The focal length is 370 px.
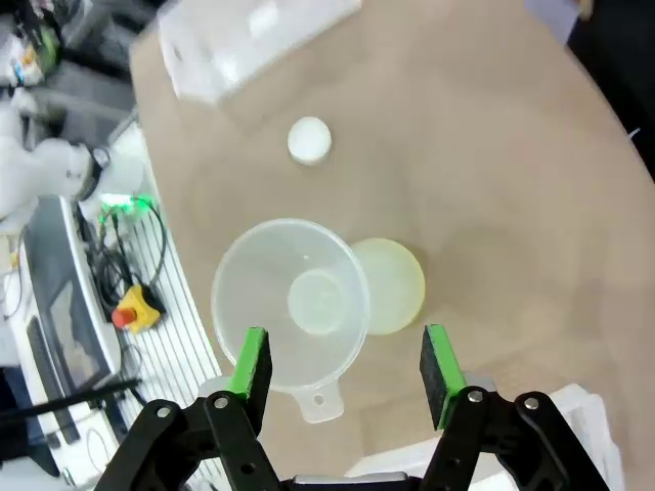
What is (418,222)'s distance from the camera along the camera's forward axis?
0.395 m

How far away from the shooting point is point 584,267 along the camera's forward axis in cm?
32.5

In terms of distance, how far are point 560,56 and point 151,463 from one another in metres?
0.488

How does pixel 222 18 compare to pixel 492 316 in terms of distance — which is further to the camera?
pixel 222 18

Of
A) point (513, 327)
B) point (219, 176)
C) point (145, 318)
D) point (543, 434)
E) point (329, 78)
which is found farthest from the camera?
point (145, 318)

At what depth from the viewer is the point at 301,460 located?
0.441 meters

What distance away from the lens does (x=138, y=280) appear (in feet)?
2.452

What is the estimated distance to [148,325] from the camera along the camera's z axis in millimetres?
690

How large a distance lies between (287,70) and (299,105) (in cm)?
6.3

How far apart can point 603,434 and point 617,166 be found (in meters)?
0.277

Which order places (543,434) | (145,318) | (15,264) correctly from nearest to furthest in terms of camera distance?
(543,434) < (145,318) < (15,264)

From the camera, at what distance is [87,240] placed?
0.814 m

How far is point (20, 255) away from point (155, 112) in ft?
2.875

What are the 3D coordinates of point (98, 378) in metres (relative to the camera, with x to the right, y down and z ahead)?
(-0.559, 0.307, 0.736)

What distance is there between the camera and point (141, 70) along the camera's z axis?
1.942 ft

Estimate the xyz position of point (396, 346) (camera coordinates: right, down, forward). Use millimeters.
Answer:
(73, 105, 401)

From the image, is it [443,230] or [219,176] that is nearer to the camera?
[443,230]

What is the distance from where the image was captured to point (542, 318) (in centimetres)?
34.1

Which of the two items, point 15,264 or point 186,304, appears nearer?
point 186,304

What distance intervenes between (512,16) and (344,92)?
0.236 meters

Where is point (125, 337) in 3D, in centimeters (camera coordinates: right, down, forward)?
(-48.7, 20.2, 77.3)

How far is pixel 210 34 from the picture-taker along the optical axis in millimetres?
523

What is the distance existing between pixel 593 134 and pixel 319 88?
1.095ft
